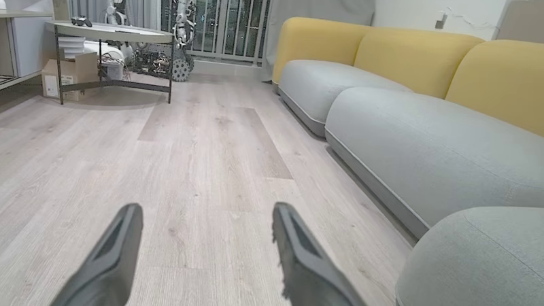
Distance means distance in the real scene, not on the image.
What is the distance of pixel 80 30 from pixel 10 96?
667 millimetres

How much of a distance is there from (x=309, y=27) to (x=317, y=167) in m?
1.723

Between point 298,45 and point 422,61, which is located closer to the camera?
point 422,61

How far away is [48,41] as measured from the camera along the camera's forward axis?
1944 millimetres

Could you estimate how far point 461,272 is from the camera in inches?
23.03

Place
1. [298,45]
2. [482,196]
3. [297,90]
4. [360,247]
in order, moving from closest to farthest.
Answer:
1. [482,196]
2. [360,247]
3. [297,90]
4. [298,45]

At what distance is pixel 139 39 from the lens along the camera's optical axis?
79.62 inches

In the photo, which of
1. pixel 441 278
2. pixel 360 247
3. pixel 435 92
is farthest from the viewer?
pixel 435 92

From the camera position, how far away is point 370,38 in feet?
9.428

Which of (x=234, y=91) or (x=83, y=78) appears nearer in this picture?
(x=83, y=78)

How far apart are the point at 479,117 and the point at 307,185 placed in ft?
2.332

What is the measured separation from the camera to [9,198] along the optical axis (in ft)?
3.113

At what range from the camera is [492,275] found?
0.537m

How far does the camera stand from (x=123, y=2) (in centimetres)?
305.1

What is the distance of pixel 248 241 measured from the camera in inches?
39.26

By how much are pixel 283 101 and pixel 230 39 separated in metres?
1.496

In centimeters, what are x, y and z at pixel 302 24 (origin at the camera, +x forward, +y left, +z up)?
(297.0, -24.1, 108.8)

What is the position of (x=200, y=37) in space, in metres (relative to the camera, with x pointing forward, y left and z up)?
(3.917, 0.841, 1.368)

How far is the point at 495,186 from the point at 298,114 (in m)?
1.583

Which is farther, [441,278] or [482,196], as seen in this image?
[482,196]

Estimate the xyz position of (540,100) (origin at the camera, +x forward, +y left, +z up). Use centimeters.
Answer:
(145.4, -104.0, 20.4)

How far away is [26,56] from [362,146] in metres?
1.863

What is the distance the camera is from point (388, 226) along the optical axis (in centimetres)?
124.6
